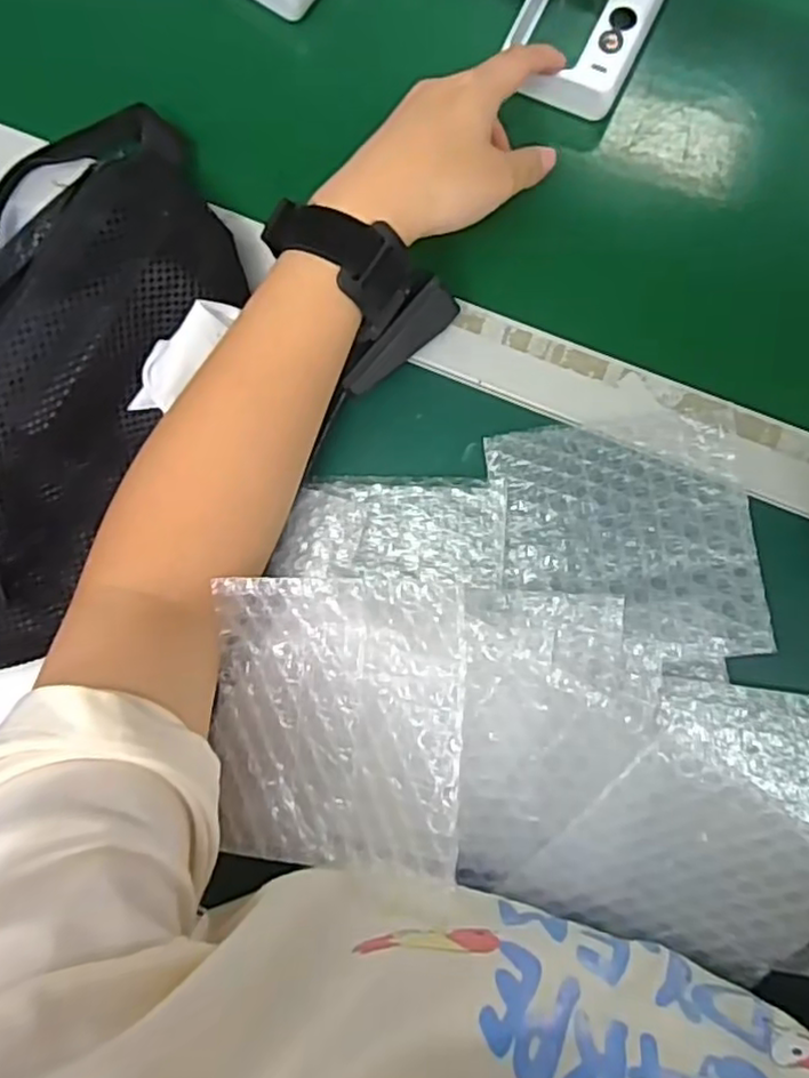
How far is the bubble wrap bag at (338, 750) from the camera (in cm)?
31.4
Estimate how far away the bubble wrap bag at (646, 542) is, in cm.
36.6
